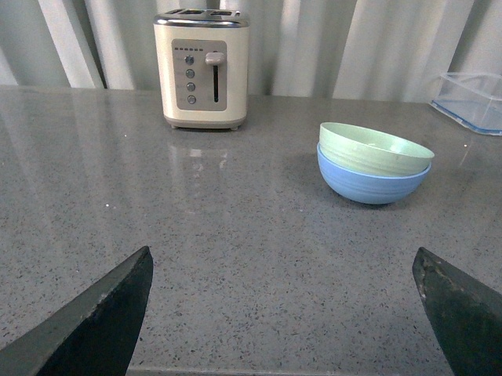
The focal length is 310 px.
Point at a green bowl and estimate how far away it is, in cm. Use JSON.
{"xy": [365, 150], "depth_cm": 33.1}
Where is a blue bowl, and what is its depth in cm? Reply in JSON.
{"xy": [365, 188], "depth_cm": 34.6}
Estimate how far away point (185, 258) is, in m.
0.301
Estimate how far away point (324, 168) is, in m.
0.378
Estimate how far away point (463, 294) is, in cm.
7.9
